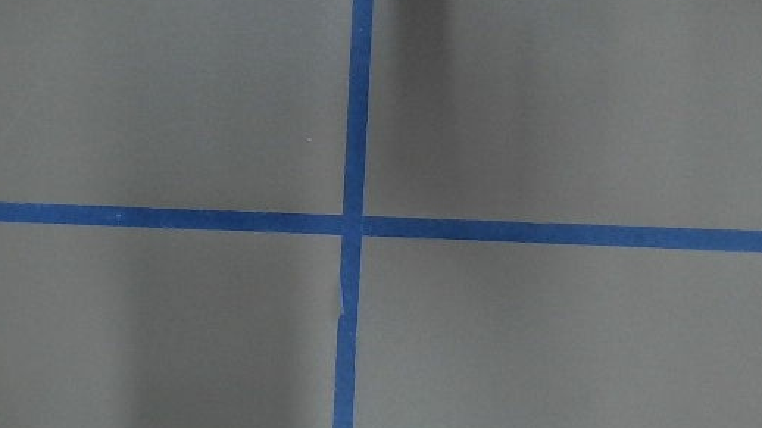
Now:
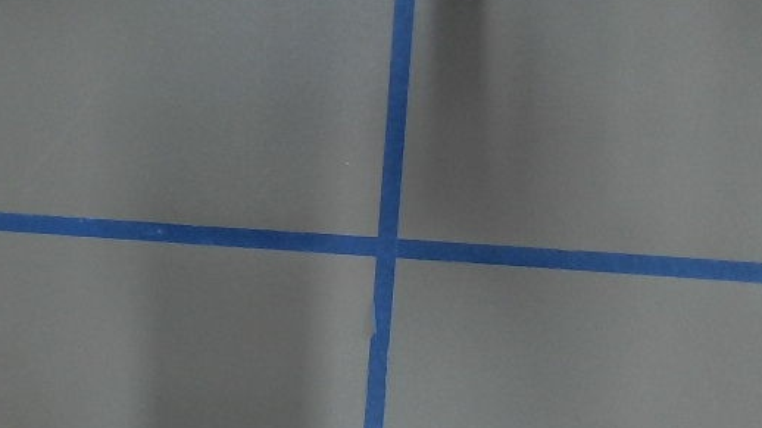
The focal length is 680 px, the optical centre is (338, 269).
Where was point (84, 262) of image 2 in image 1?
[42, 249]
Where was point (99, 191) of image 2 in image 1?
[55, 176]
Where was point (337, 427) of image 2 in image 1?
[307, 411]
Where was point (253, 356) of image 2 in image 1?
[219, 341]
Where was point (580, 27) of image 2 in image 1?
out of view
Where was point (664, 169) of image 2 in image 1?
[636, 137]
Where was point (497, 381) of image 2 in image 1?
[470, 360]
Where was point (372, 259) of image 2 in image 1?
[338, 238]
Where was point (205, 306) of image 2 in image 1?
[168, 291]
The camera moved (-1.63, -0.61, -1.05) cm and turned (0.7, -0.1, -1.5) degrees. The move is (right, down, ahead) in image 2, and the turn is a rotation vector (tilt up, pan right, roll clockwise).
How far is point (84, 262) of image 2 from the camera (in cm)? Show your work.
Match in image 1: (42, 249)
Lens distortion: small
With the camera's turn undone = (42, 249) rotated by (-0.7, 0.1, 1.5) degrees = (44, 250)
Disparity in x = 44 - 84 = -40 px
Pixels from centre = 44 - 338 = -294 px
Depth = (focal length · move right - pixels from centre · move ahead) / disparity = (680 · (-1.63) - (-294) · (-1.05)) / (-40) = (-1108.4 - 308.7) / (-40) = -1417.1 / (-40) = 35.4 cm
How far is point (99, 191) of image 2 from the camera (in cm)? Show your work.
Match in image 1: (55, 176)
Lens distortion: small
With the camera's turn undone = (55, 176) rotated by (-0.7, 0.1, 1.5) degrees = (59, 177)
Disparity in x = 59 - 99 = -40 px
Pixels from centre = 59 - 338 = -279 px
Depth = (focal length · move right - pixels from centre · move ahead) / disparity = (680 · (-1.63) - (-279) · (-1.05)) / (-40) = (-1108.4 - 292.95) / (-40) = -1401.35 / (-40) = 35.0 cm
